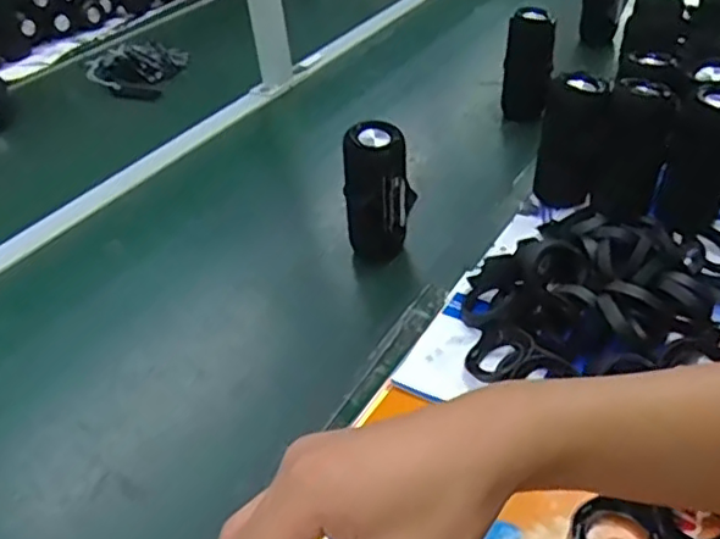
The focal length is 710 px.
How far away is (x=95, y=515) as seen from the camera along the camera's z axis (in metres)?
0.580

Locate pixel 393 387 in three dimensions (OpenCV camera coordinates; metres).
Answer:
(0.030, 0.105, 0.636)

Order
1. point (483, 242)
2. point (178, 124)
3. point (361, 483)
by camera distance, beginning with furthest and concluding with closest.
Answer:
1. point (178, 124)
2. point (483, 242)
3. point (361, 483)

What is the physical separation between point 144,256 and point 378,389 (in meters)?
0.412

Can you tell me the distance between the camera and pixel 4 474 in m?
0.644

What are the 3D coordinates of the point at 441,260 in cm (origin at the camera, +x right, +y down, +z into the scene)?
(10.0, -1.1, 87.4)

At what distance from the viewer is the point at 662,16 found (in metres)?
1.024

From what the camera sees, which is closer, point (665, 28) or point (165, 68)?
point (665, 28)

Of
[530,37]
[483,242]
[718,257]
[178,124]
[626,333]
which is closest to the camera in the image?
[626,333]

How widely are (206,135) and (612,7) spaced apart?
0.729 m

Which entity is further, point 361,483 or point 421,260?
point 421,260

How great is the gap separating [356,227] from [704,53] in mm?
491

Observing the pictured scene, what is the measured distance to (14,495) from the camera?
612 mm

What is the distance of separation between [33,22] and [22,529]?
131.8 centimetres

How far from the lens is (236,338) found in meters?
0.746

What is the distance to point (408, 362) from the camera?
66.4cm

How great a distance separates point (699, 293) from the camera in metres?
0.617

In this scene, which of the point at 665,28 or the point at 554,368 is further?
the point at 665,28

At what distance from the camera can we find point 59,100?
4.833 feet

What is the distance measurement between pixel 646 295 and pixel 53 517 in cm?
52.6

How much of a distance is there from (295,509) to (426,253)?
2.045 ft

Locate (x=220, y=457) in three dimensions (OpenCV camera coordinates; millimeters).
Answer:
(-119, 161, 606)

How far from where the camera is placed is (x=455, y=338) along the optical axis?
0.674 metres
